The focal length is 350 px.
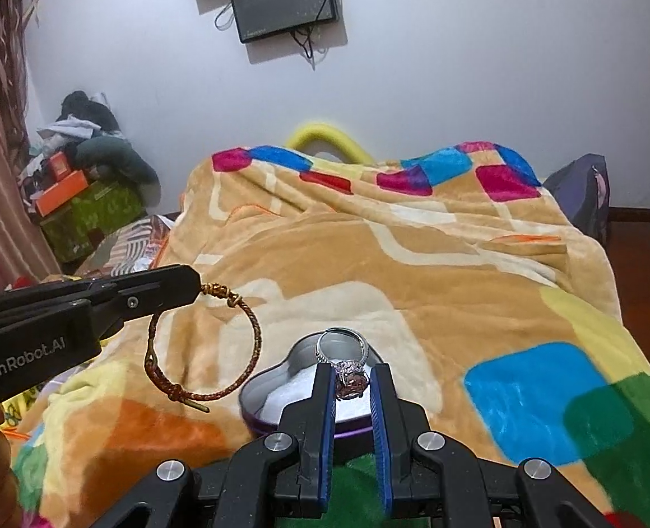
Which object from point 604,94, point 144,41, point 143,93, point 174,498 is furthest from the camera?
point 143,93

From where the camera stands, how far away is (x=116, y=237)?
112.3 cm

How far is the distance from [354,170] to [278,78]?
80.5 cm

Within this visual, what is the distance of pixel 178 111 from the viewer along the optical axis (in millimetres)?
1442

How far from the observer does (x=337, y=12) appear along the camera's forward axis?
1.058 m

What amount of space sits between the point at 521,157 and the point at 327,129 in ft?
2.965

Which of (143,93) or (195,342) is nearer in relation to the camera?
(195,342)

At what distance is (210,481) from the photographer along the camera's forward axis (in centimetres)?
6.5

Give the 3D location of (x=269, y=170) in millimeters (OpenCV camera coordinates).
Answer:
(-113, -189, 675)

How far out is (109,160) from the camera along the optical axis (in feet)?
4.672

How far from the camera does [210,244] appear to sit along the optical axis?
571 mm

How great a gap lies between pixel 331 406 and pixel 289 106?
1.466 metres

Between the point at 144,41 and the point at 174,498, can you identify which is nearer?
the point at 174,498

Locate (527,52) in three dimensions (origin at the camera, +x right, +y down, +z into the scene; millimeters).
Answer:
(777, -862, 1010)

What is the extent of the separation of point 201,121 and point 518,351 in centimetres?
161.3

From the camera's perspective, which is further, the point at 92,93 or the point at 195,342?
the point at 92,93

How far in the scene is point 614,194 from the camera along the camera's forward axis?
1218mm

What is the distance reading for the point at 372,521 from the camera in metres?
0.147

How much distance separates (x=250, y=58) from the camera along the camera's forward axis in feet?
4.144

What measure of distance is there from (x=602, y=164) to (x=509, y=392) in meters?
1.303

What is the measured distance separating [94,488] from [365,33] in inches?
57.55

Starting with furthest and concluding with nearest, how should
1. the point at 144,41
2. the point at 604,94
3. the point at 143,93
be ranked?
1. the point at 143,93
2. the point at 144,41
3. the point at 604,94

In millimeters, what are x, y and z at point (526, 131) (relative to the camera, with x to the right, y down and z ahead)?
(830, -575, 1202)
